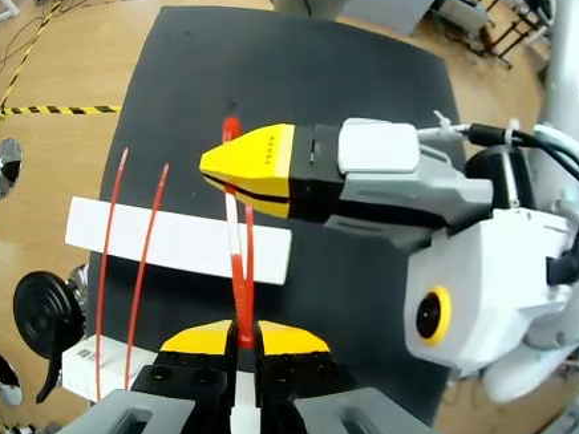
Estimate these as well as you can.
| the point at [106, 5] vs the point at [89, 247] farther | the point at [106, 5] |
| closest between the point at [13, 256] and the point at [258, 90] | the point at [258, 90] |
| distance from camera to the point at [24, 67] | 104.6 cm |
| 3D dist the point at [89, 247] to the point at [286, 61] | 45.1 cm |
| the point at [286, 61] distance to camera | 47.0 cm |
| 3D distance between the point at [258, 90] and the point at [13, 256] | 155.8 cm |
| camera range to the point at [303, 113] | 46.0 cm |
